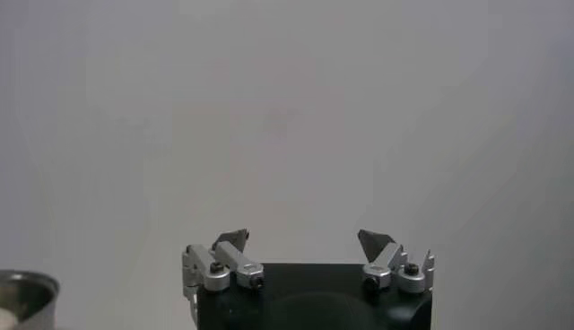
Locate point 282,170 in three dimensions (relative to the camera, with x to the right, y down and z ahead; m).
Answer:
(-0.014, 0.009, 0.566)

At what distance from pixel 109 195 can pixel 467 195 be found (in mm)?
704

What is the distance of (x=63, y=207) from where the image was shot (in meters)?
0.63

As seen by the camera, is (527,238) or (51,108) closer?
(527,238)

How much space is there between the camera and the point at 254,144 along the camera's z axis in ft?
1.89

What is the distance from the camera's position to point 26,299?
396 millimetres

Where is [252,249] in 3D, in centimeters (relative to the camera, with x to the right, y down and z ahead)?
(-7.4, 16.4, 57.7)

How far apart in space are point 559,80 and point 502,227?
0.26 metres

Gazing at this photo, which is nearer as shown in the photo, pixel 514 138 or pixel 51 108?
pixel 514 138

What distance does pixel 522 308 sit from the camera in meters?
0.50

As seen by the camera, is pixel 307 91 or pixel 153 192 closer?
pixel 307 91

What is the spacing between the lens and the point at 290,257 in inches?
22.32

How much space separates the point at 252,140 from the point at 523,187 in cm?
48.5

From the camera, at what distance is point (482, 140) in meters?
0.50

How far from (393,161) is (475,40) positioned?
248mm

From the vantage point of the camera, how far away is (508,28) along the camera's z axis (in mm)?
491

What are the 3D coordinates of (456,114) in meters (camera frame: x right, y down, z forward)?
(0.291, -0.091, 0.510)

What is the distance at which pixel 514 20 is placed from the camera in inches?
19.28

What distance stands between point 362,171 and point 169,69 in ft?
1.41

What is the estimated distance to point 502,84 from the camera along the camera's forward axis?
496 mm

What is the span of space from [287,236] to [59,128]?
20.85 inches
